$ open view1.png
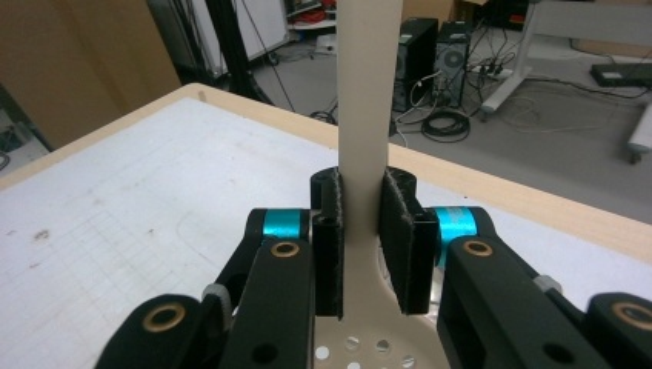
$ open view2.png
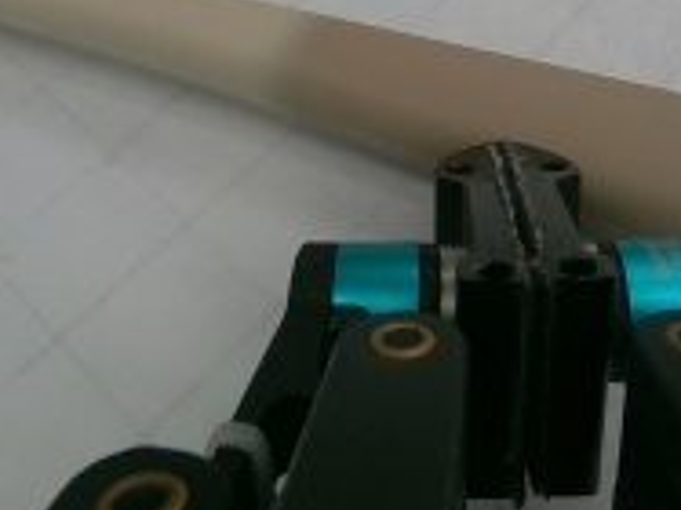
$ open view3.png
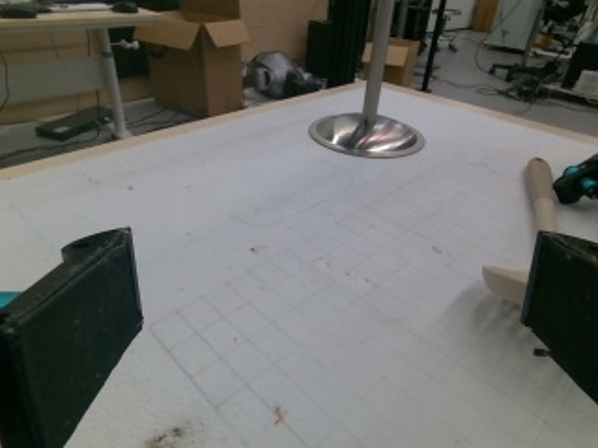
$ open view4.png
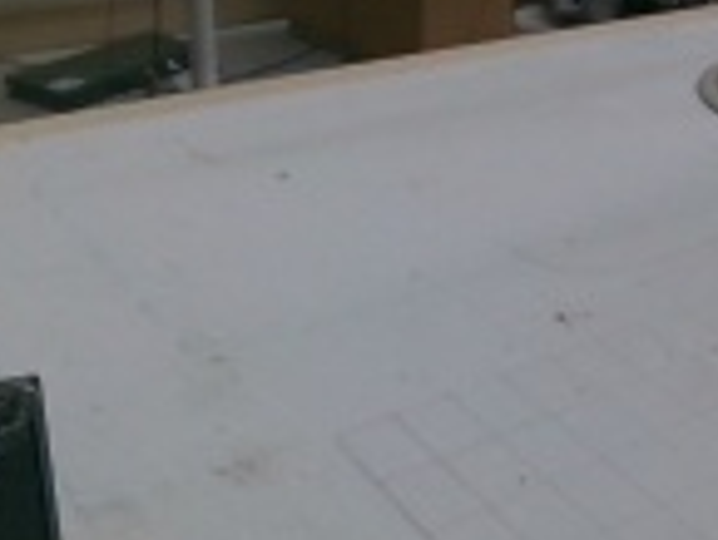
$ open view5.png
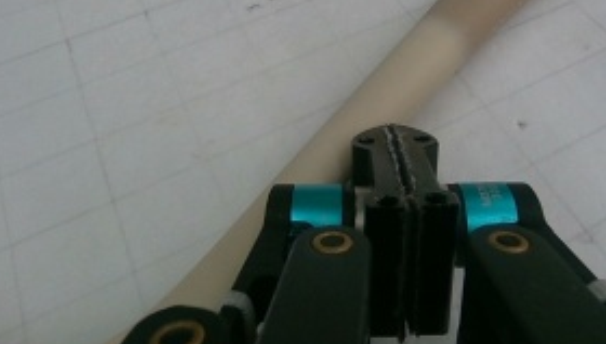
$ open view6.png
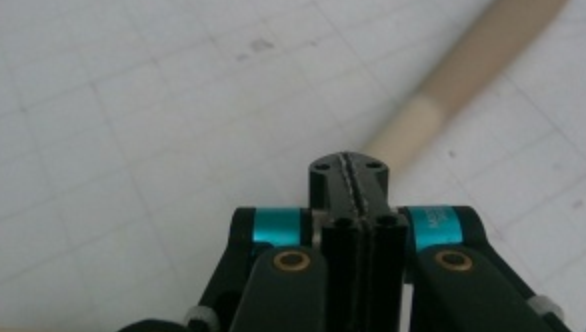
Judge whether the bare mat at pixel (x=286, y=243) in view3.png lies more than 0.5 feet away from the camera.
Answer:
yes
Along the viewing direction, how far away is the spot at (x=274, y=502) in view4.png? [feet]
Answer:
0.9
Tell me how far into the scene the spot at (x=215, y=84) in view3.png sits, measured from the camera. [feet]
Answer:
6.9
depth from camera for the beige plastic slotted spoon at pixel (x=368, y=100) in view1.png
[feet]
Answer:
0.3
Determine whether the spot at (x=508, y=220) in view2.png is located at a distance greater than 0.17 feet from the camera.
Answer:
yes
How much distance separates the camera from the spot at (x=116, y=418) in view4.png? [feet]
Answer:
1.0
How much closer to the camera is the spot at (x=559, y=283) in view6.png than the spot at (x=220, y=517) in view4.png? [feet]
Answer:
0.5
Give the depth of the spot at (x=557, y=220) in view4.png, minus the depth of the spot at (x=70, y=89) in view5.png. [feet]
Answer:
1.0
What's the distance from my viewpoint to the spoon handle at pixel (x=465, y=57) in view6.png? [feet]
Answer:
0.6
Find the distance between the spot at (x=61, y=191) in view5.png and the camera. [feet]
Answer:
0.4
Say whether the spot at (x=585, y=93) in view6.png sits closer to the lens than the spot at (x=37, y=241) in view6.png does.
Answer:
no
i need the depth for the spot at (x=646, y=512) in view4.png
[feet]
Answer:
0.9
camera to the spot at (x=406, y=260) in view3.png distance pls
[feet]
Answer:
1.0
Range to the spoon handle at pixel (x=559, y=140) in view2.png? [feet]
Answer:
0.3
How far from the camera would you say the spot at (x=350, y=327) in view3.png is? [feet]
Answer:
0.8
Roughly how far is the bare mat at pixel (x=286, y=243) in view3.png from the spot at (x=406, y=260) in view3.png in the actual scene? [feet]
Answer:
0.3
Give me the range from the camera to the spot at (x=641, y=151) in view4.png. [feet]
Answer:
1.6
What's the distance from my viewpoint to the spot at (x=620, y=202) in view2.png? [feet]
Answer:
0.3
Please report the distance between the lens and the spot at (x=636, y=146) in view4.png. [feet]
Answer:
1.6
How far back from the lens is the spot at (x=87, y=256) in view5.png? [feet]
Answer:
0.4
